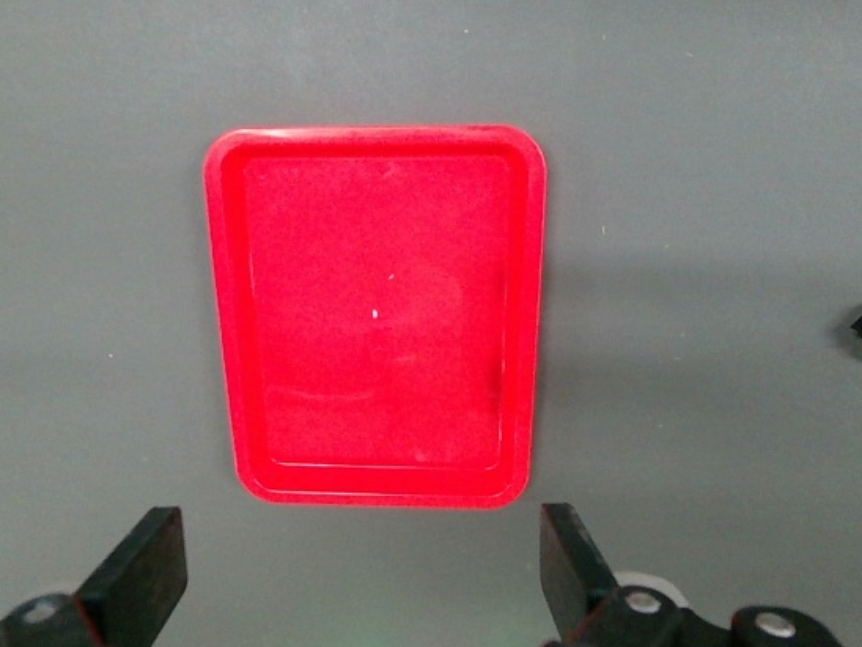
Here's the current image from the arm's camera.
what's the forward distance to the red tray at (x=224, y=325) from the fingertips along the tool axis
35.8 centimetres or so.
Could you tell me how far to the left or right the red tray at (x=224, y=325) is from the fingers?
14.3 centimetres to the left, roughly.
